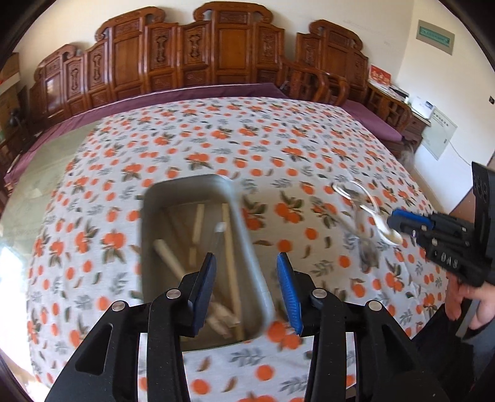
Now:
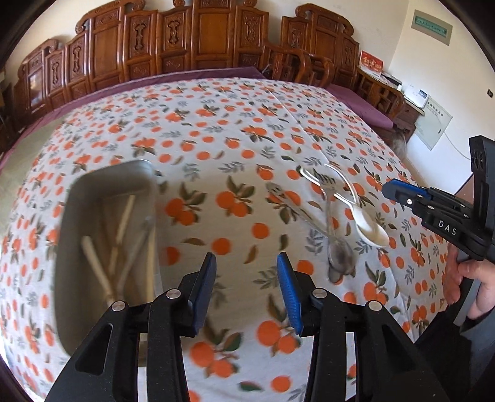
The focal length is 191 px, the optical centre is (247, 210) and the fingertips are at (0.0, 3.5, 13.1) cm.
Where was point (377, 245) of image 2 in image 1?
[394, 244]
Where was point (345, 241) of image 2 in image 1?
[371, 241]
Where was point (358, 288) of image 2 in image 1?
[381, 276]
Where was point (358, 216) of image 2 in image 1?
[379, 222]
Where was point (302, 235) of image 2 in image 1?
[340, 237]
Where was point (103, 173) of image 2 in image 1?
[175, 183]
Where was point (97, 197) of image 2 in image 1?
[163, 205]
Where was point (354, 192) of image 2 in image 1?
[375, 203]
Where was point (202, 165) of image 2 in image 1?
[257, 181]
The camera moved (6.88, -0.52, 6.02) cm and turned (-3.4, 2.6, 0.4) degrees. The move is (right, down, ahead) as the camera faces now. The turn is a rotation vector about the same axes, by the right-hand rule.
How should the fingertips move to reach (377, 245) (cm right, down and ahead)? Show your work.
Same point in image 1: (394, 244)
Lens distortion: too large to triangulate
Depth ≈ 19.6 cm
Right of the camera ≈ 16.5 cm
Down from the camera ≈ 4.5 cm
From the fingertips = (right, down, depth) - fingertips = (16.5, 4.5, 19.6) - (0.0, 3.5, 13.1) = (16.5, 1.0, 6.5) cm
Between the fingers? no
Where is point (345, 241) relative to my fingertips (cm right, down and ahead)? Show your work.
Same point in image 1: (371, 241)
Lens distortion: too large to triangulate
Depth ≈ 21.4 cm
Right of the camera ≈ 12.3 cm
Down from the camera ≈ 3.9 cm
From the fingertips = (right, down, depth) - fingertips = (12.3, 3.9, 21.4) - (0.0, 3.5, 13.1) = (12.3, 0.4, 8.3) cm
Between the fingers? no
